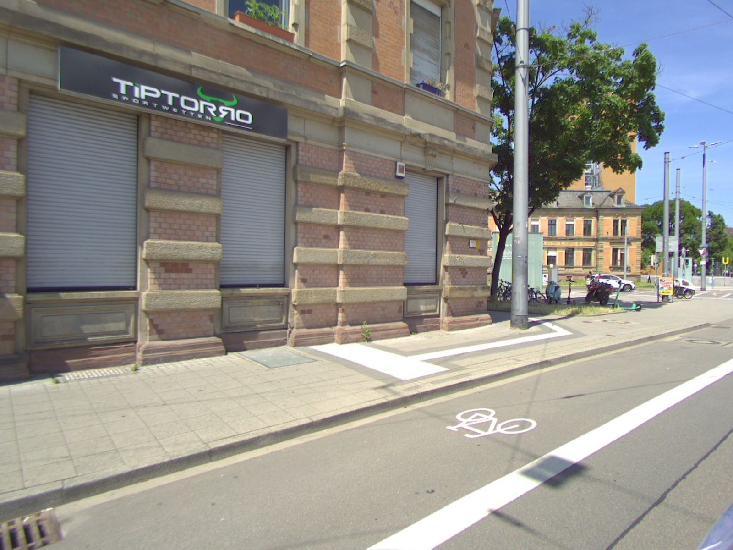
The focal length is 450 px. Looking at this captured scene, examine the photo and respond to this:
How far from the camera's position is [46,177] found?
5837 mm

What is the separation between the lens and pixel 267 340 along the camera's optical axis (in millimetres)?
7553

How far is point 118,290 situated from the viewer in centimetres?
627

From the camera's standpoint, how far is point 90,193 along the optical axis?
6156 millimetres

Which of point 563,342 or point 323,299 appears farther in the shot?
point 563,342

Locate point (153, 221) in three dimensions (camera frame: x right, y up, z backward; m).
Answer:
(-2.91, 0.71, -6.36)

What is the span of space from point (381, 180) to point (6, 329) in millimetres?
5968

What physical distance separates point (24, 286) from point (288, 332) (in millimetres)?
3599

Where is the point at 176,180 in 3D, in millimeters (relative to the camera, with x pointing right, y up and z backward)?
(-2684, 1288, -6550)

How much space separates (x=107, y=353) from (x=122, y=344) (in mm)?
198

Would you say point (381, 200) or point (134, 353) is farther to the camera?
point (381, 200)

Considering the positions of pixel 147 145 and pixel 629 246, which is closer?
pixel 147 145

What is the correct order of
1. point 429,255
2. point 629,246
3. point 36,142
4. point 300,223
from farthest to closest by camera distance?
point 629,246 → point 429,255 → point 300,223 → point 36,142

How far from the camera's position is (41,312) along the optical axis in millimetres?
5751

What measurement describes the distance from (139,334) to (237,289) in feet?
4.85

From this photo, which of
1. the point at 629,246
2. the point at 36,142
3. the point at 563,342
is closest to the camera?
the point at 36,142

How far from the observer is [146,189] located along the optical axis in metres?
6.26

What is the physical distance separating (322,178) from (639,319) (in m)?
11.5

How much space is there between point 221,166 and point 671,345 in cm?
949

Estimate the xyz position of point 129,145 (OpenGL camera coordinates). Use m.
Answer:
(-3.25, 1.72, -6.41)

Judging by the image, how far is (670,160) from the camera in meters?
22.3

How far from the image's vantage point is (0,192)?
17.4ft

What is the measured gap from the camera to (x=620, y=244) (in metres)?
64.5
